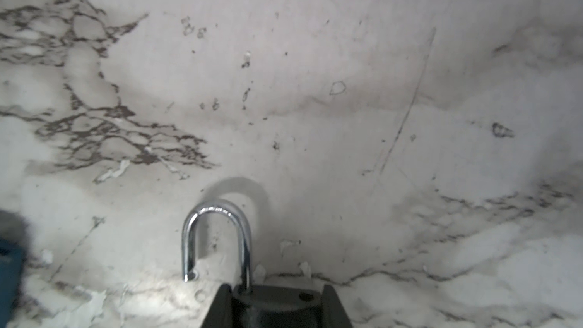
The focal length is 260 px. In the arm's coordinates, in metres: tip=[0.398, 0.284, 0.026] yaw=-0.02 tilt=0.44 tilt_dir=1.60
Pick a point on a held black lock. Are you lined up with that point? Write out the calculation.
Held black lock: at (274, 316)
Where the gripper would land: (279, 301)
Error right in the image ~ -0.001 m
Error up in the image ~ 0.002 m
Image right, in the arm's axes = (cos(yaw), sin(yaw)) = (cos(-0.02), sin(-0.02)) = (1.000, -0.020)
Image up, in the arm's axes = (-sin(yaw), cos(yaw)) = (0.020, 1.000)
Move = error right * image right + error up * image up = -0.001 * (1.000, -0.020) + 0.002 * (0.020, 1.000) = (-0.001, 0.002) m
Target = tip + move = (0.398, 0.284) + (-0.001, 0.002) = (0.397, 0.286) m
Length of the move = sqrt((-0.001)**2 + 0.002**2) = 0.002 m
Lined up (within 0.02 m)? 0.002 < 0.02, so yes
